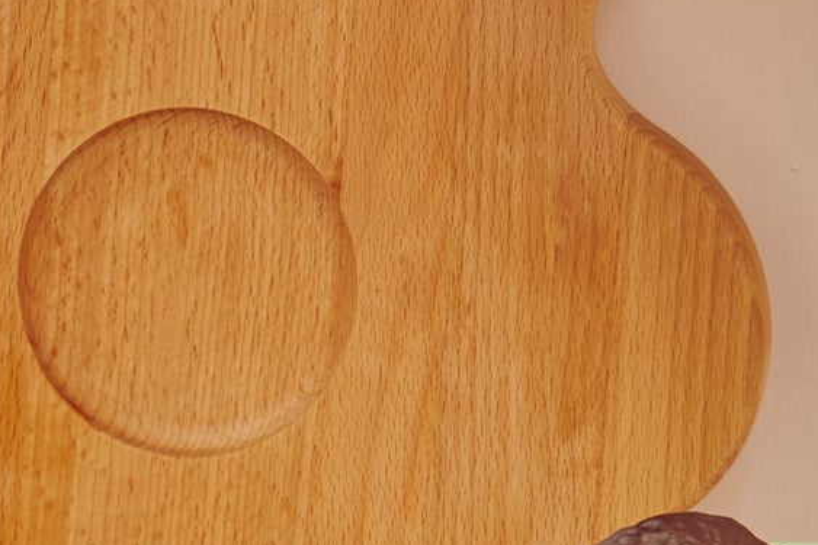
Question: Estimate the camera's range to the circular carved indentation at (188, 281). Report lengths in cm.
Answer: 85.8 cm

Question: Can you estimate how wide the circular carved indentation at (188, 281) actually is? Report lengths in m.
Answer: 0.082 m

